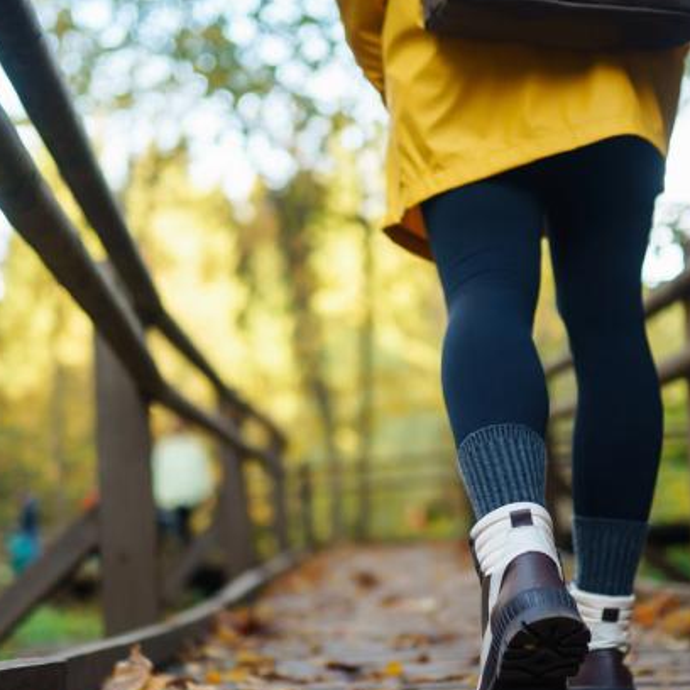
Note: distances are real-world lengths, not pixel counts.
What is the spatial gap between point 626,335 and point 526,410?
35 centimetres

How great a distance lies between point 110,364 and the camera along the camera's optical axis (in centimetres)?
337

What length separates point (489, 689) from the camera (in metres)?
1.63

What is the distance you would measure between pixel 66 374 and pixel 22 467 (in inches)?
180

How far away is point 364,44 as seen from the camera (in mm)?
2208

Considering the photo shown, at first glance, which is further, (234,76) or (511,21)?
(234,76)

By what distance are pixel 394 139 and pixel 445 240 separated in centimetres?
22

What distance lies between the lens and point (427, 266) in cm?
1785

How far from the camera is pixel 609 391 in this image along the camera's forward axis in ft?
6.63

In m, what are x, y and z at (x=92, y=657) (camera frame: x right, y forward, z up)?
(-0.47, 2.19, -0.58)

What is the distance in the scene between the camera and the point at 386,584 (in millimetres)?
6637

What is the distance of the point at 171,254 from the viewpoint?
19.7 metres

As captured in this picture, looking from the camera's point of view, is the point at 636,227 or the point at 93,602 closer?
the point at 636,227

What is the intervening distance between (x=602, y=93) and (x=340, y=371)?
64.6 ft

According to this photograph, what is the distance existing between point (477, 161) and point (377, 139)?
332 inches

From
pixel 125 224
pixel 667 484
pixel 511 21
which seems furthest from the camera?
pixel 667 484

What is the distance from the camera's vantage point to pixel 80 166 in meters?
2.48

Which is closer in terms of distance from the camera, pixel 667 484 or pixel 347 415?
pixel 667 484

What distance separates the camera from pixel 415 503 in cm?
2295

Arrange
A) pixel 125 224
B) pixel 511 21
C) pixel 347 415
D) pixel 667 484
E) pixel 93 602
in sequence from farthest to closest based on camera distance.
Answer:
pixel 347 415
pixel 93 602
pixel 667 484
pixel 125 224
pixel 511 21

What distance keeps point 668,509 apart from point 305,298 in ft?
24.6

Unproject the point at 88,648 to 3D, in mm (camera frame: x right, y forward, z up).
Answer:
(-484, 2227, -573)

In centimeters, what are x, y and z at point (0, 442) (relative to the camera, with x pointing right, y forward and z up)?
(-827, 2856, -234)
